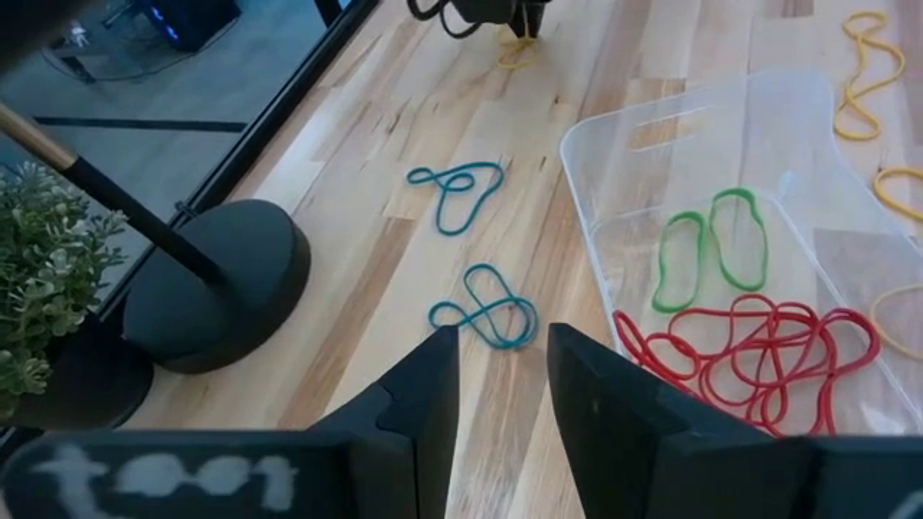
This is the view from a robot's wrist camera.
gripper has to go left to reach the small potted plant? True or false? True.
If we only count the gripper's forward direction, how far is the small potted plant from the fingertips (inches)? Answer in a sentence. To be level with the small potted plant, the gripper must still advance 6.2in.
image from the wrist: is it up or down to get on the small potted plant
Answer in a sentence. Judging by the wrist camera, the tool tip reaches alignment with the small potted plant by moving down.
